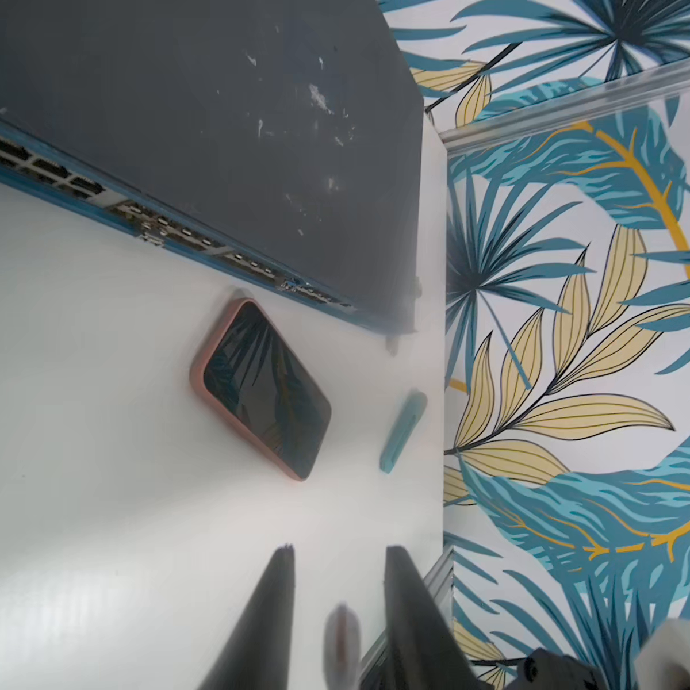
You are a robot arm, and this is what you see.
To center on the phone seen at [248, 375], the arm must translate left.
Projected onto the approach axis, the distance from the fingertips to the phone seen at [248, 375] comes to 17.1 centimeters.
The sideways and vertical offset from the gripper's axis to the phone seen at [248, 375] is 6.3 centimeters to the left and 5.5 centimeters down.
